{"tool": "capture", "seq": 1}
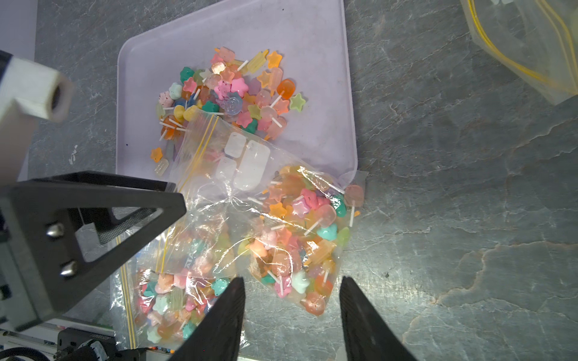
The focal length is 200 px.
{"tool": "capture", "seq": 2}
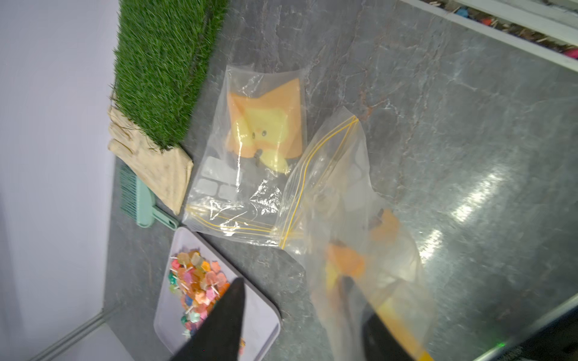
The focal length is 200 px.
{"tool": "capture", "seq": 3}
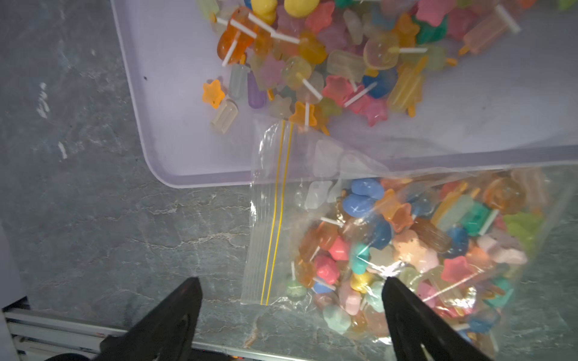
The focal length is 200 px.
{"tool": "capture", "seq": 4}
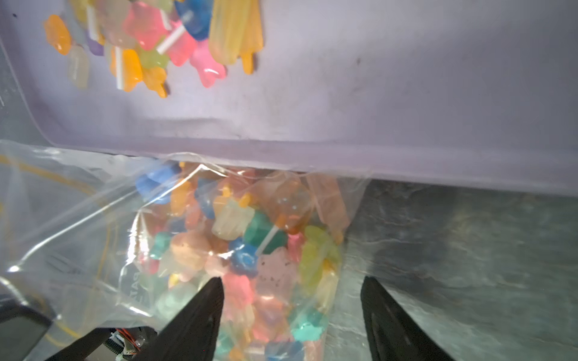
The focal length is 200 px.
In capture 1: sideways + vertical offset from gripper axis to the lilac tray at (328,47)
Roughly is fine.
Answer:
48 mm right and 110 mm up
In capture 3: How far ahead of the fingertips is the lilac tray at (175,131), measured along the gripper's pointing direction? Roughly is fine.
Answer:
Approximately 135 mm
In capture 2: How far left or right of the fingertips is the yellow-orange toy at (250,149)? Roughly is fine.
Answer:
61 mm left
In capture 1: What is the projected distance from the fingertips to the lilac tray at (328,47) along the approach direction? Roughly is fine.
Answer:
Approximately 240 mm
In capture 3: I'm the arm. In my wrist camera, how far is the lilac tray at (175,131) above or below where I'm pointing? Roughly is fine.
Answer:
35 mm up
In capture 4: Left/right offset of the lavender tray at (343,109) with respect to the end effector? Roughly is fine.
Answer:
22 mm right
